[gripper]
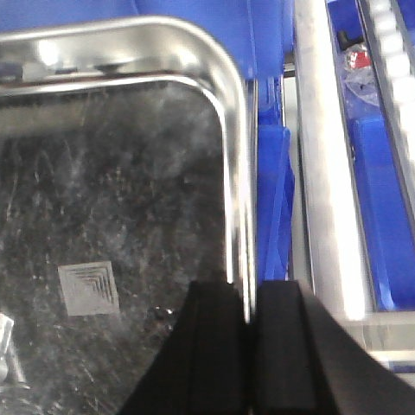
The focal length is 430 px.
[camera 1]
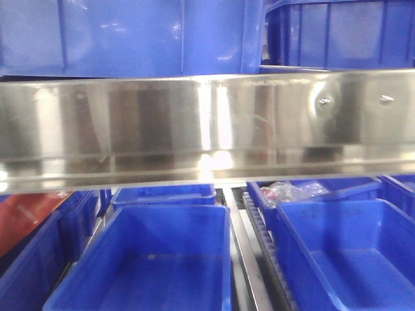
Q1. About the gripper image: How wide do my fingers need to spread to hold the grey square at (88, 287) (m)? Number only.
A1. 0.020

